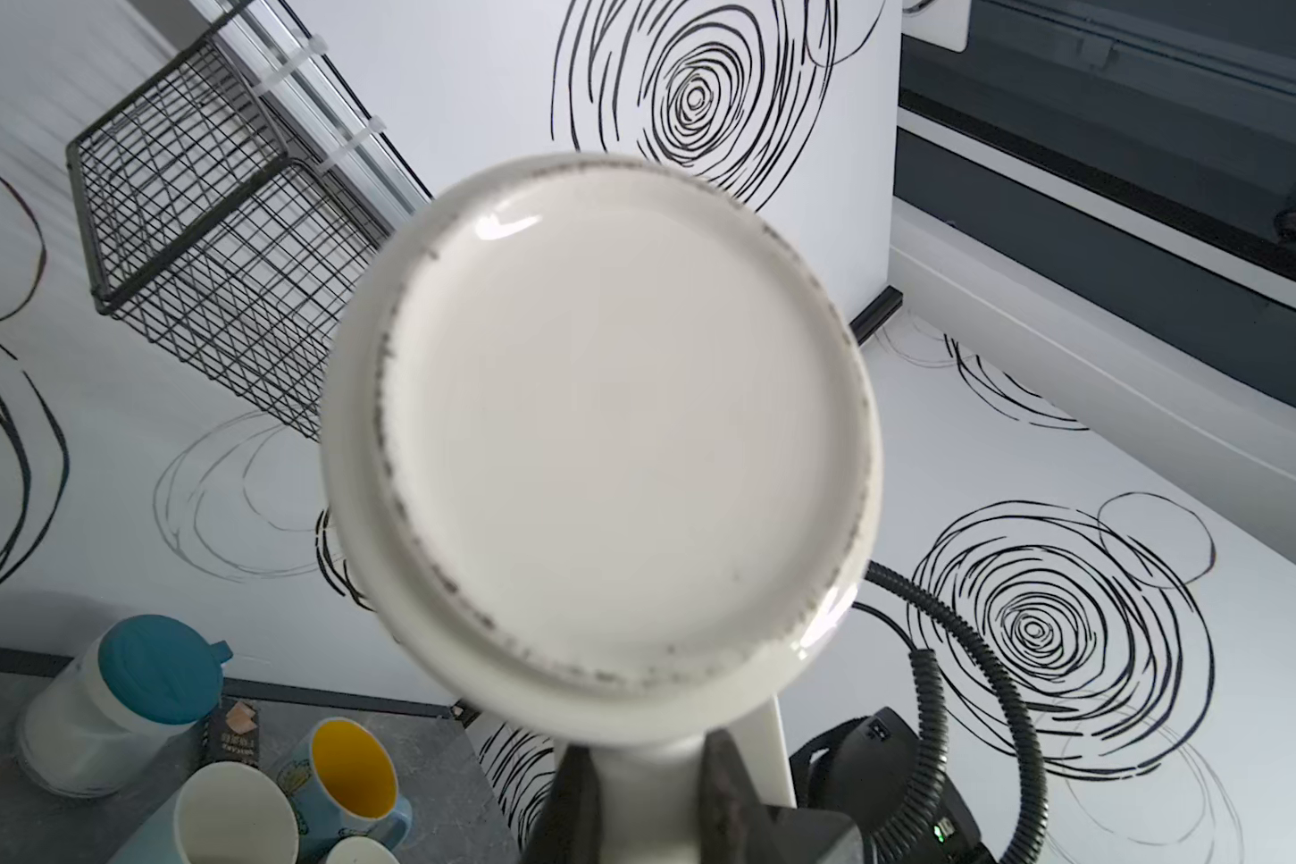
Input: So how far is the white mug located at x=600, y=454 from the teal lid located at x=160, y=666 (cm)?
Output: My estimate is 50.8 cm.
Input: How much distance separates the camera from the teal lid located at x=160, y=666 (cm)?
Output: Depth: 41.8 cm.
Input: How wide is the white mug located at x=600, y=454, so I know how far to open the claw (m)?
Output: Around 0.069 m, I'd say.
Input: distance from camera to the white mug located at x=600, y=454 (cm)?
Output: Approximately 7.4 cm.
